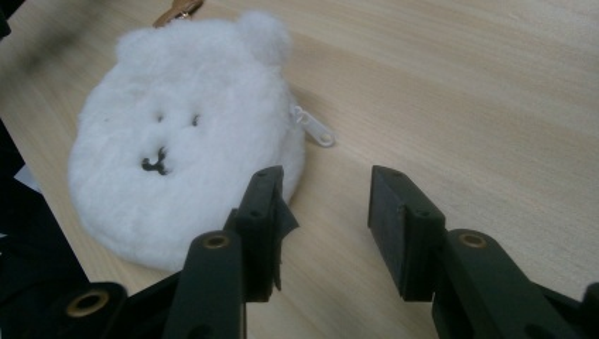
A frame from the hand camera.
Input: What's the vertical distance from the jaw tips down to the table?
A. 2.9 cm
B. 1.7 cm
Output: A
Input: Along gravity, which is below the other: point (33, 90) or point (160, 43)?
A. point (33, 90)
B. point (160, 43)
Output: A
